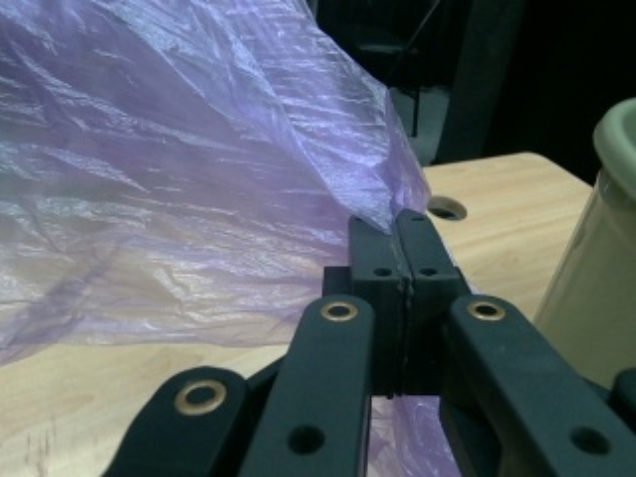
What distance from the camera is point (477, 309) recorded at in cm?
7.7

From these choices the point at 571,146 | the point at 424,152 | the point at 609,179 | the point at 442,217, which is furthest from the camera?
the point at 424,152

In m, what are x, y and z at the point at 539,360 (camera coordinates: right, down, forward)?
(0.033, 0.018, 0.061)

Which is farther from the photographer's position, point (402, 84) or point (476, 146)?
point (402, 84)

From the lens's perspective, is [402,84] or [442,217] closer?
[442,217]

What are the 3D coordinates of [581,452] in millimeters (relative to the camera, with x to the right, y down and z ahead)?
(29, 24, 45)

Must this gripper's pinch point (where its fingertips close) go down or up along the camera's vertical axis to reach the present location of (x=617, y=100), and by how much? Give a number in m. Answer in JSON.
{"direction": "up", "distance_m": 0.383}

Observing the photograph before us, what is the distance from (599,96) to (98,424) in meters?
1.391

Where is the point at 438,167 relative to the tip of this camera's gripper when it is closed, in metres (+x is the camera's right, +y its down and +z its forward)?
(0.140, -0.095, 0.447)

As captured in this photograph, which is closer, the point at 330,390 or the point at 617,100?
the point at 330,390

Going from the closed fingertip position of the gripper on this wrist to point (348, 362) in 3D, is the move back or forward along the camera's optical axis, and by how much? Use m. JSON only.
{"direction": "back", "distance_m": 0.047}

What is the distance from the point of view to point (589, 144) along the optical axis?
3.978ft

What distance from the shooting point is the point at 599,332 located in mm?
189

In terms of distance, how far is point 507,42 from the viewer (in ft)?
4.404

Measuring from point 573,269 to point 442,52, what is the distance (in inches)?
95.55

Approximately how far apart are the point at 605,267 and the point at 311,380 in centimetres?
17.9

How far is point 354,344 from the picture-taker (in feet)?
0.220

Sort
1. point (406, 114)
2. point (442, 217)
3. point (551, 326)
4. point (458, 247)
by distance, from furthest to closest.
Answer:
1. point (406, 114)
2. point (442, 217)
3. point (458, 247)
4. point (551, 326)

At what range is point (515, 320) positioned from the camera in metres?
0.072

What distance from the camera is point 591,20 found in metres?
1.145

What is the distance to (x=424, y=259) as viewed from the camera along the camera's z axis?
0.296ft

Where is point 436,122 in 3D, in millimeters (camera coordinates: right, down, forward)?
(655, -641, 2336)

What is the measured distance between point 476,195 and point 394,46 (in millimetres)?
1539

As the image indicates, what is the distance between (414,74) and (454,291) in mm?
2529

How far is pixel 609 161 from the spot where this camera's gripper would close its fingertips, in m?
0.129

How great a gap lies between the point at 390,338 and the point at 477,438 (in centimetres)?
2.4

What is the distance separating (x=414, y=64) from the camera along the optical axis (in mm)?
2346
